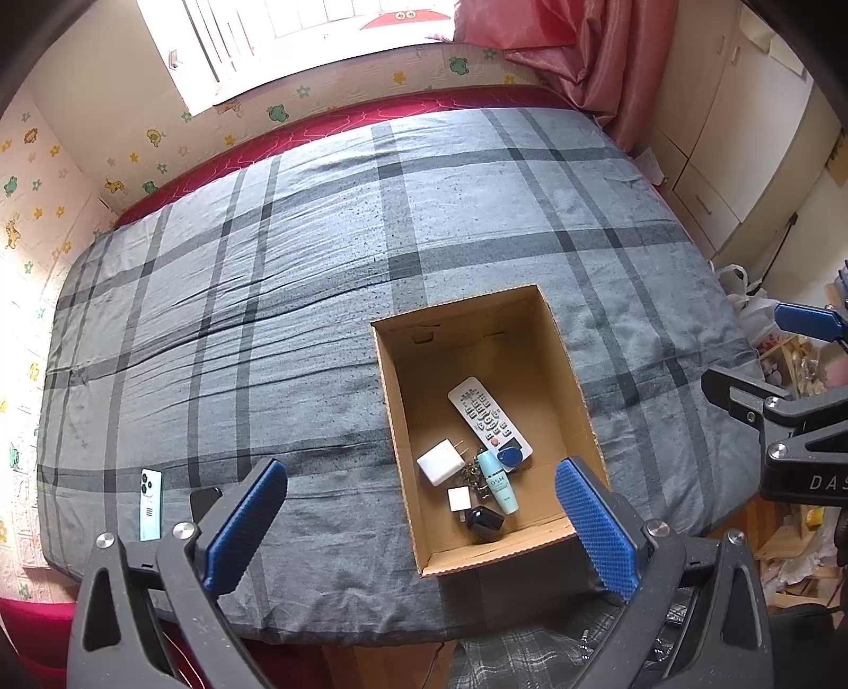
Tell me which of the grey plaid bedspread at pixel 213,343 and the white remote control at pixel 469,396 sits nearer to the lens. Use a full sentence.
Of the two, the grey plaid bedspread at pixel 213,343 and the white remote control at pixel 469,396, the one nearest the camera is the white remote control.
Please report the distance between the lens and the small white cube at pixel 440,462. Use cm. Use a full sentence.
The range from the camera to the small white cube at pixel 440,462 is 39.8 cm.
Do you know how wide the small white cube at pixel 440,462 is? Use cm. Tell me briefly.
The small white cube at pixel 440,462 measures 4.9 cm across.
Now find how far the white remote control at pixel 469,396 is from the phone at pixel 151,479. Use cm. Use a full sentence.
Measured in 3D, the distance from the phone at pixel 151,479 to the white remote control at pixel 469,396 is 60.1 cm.
